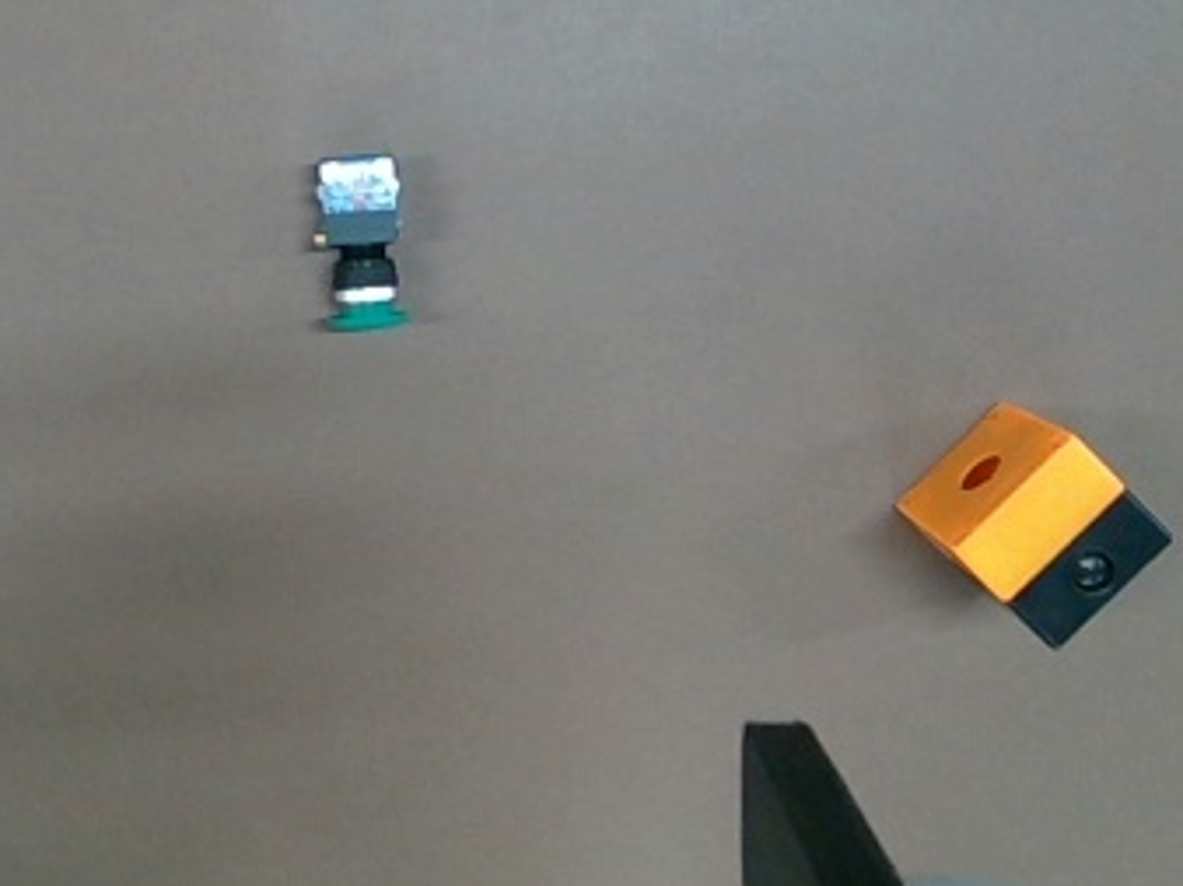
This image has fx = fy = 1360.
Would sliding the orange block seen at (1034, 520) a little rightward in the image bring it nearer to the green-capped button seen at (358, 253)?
no
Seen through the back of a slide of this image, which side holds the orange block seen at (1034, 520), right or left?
left
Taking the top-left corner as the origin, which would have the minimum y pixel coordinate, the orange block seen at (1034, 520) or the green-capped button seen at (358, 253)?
the green-capped button
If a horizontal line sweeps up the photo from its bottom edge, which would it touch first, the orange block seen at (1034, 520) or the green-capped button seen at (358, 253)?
the orange block
